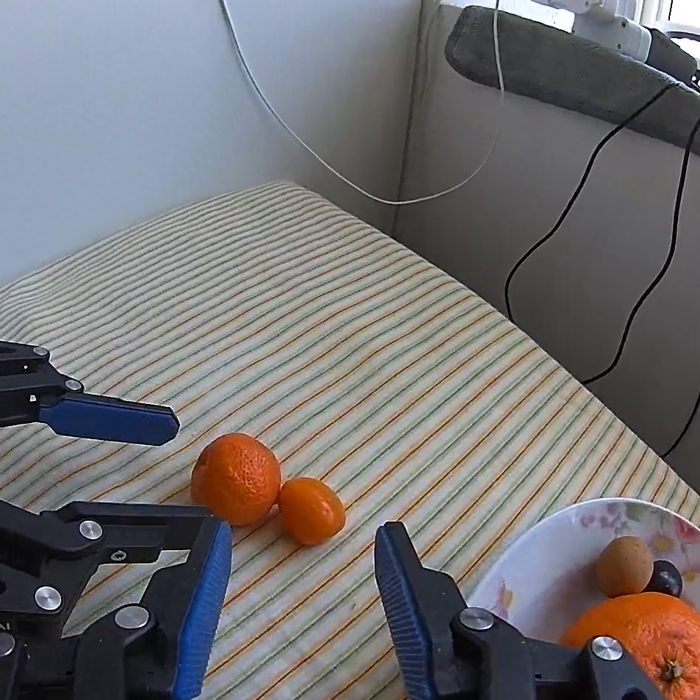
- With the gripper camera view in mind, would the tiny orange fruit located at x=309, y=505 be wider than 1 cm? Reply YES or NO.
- YES.
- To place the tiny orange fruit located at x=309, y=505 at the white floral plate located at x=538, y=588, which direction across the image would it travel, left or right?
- Right.
